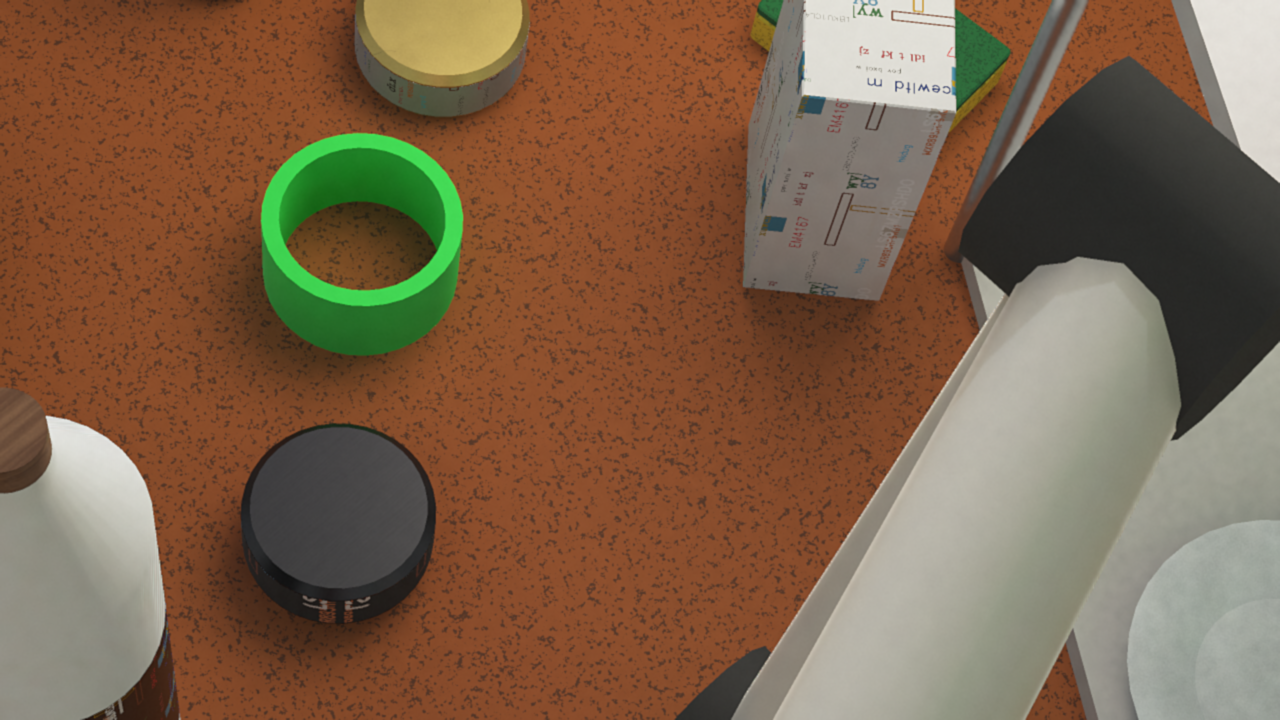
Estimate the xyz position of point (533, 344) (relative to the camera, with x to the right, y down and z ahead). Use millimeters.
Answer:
(-50, -7, 1187)

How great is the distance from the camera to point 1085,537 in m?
0.619

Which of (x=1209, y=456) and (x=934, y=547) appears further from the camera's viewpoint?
(x=1209, y=456)

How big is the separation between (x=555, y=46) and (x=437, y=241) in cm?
13.4

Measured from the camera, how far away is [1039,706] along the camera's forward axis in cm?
113.1

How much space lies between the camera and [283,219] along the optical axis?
3.845 ft

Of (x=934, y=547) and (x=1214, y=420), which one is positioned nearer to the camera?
(x=934, y=547)

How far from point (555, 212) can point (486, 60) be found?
8.0 cm

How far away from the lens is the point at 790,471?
117.1 cm

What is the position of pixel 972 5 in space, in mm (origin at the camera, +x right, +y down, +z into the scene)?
(173, -184, 1309)

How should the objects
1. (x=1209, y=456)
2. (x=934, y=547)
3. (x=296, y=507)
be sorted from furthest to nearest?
(x=1209, y=456) > (x=296, y=507) > (x=934, y=547)

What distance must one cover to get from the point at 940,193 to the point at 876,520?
0.511 m

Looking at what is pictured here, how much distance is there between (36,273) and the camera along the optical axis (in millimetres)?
1174

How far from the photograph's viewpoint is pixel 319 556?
3.565ft

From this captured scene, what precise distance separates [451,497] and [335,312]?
99mm

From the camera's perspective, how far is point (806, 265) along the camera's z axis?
1.192 metres

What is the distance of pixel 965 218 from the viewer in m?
1.202
